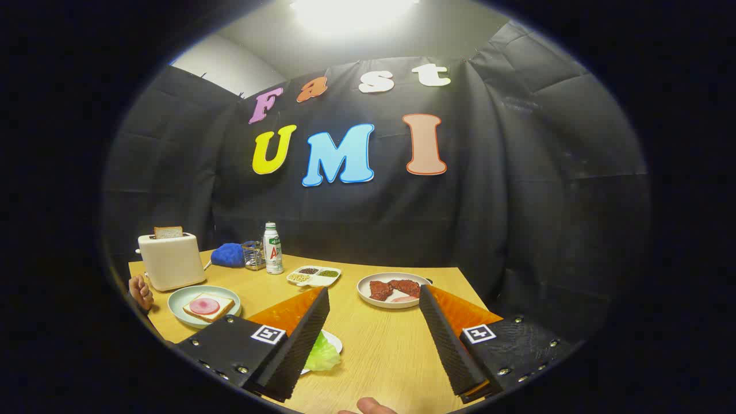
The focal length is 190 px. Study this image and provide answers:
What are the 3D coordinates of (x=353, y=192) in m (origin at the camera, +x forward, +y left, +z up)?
(0.755, 0.088, 0.102)

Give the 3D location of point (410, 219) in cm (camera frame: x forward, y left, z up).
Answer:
(71.1, -13.6, -2.2)

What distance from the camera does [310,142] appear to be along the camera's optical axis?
0.82 m

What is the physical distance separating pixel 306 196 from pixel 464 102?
892mm

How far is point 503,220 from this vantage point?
1.927ft

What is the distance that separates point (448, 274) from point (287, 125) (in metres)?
1.14

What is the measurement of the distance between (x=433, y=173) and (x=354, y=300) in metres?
0.57

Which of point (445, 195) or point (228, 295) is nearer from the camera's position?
point (228, 295)

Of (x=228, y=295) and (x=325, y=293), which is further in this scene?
(x=228, y=295)

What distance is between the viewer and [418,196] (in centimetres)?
70.1

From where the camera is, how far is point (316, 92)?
83.8cm

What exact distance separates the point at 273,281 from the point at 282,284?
4.4 centimetres

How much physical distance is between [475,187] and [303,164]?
2.490 feet

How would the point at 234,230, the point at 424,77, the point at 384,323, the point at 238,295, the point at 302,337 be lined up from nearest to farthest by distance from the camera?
the point at 302,337
the point at 384,323
the point at 238,295
the point at 424,77
the point at 234,230

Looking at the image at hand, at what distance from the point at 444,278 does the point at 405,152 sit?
0.55 meters

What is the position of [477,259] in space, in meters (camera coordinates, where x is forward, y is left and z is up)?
(0.632, -0.395, -0.201)

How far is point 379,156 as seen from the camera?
731 mm

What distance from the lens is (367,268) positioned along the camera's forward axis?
0.67 m

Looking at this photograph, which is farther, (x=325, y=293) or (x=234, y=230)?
(x=234, y=230)

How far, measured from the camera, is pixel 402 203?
71.3cm

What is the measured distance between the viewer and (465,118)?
2.131ft

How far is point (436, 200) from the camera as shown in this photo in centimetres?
69.1

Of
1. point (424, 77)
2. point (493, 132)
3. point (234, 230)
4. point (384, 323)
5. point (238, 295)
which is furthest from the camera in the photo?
point (234, 230)
